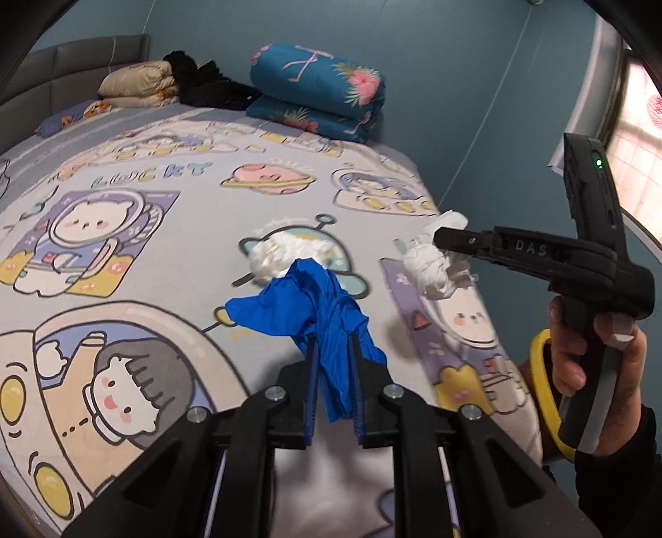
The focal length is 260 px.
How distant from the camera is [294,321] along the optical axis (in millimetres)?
129

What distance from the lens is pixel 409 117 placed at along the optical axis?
128.6 cm

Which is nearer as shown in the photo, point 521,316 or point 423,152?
point 521,316

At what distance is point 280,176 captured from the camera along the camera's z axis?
1.569 feet

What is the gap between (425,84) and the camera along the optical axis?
1118mm

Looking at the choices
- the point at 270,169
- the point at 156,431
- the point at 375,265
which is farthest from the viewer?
the point at 270,169

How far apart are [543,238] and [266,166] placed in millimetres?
525

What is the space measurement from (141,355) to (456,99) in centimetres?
179.9

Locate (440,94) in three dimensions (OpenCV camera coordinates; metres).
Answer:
(0.672, -1.144, 1.143)

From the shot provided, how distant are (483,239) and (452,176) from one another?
5.414 feet

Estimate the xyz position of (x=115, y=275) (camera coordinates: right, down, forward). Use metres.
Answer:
(-0.230, -0.007, 0.199)

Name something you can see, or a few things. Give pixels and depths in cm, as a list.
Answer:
- crumpled blue glove [306, 302]: 13.5 cm
- folded blue floral quilt [319, 104]: 92.8 cm
- cartoon-print bed sheet [166, 248]: 25.7 cm

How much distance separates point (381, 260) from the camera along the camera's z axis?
363mm

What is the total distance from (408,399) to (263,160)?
585 mm

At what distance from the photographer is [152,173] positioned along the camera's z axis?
365 millimetres

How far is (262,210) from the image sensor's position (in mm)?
371

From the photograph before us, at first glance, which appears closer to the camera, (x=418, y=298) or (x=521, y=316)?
(x=418, y=298)

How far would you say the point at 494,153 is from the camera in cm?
103.9
